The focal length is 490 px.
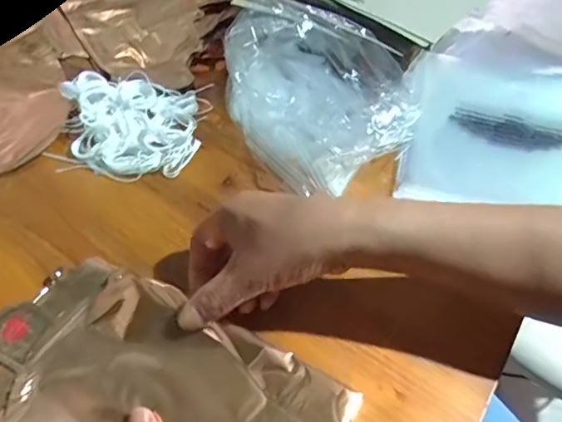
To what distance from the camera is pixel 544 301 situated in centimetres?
28.4

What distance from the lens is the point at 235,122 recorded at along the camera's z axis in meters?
0.46

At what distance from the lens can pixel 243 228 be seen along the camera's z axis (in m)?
0.30

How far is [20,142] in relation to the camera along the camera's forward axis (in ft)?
1.41

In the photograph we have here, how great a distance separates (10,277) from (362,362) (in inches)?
10.09

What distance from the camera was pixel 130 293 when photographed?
32.5cm

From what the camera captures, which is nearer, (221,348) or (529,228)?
(529,228)

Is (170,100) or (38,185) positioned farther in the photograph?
(170,100)

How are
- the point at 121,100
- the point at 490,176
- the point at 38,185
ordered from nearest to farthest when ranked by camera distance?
1. the point at 38,185
2. the point at 121,100
3. the point at 490,176

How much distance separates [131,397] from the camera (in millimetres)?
300

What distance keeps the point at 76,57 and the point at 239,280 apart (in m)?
0.36

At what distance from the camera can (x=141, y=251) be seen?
368 millimetres

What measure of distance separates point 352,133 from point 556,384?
0.49 meters

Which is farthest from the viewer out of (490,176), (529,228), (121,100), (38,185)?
(490,176)

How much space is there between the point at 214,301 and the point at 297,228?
6.9cm

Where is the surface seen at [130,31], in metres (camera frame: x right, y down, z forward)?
(-0.169, -0.202, 0.545)

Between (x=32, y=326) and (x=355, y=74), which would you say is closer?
(x=32, y=326)

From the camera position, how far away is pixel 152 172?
1.373ft

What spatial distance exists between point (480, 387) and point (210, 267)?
7.69 inches

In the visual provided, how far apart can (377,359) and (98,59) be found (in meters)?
0.41

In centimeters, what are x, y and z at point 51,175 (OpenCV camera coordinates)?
(-19.4, -3.0, 41.0)

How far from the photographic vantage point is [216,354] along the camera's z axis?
0.32 m

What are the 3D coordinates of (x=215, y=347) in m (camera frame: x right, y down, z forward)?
(-0.042, 0.089, 0.316)
